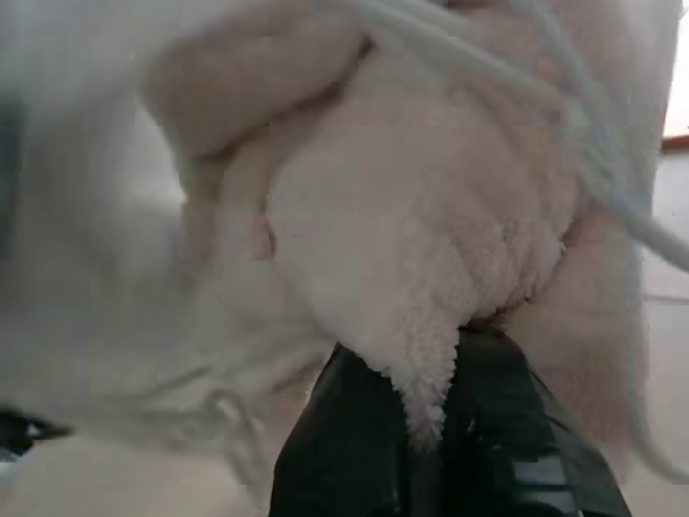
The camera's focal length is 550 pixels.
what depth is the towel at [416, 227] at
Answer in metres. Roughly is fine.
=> 0.07 m
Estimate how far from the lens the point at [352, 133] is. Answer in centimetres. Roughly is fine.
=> 8 cm
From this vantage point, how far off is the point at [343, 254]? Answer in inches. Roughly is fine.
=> 3 in
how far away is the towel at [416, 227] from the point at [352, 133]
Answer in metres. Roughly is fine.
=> 0.02 m
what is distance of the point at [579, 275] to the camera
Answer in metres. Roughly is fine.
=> 0.09 m
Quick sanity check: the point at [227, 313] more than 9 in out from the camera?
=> No
